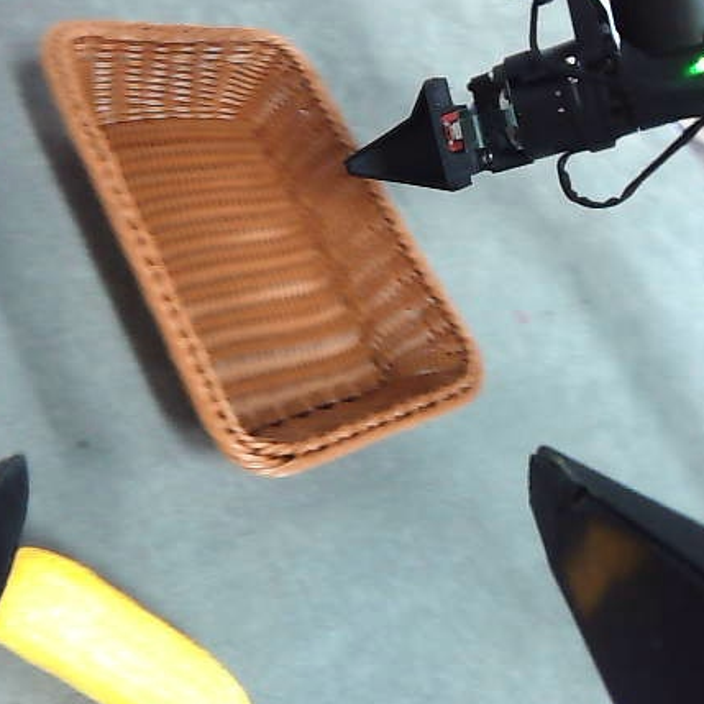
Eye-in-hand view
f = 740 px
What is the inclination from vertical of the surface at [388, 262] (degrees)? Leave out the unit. 22
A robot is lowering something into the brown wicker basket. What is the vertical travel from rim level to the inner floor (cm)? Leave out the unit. 6
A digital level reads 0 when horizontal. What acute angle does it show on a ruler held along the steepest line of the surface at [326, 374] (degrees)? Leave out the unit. 0
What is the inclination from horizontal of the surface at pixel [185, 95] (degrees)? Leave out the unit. 73
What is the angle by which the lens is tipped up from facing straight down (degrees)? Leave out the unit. 44
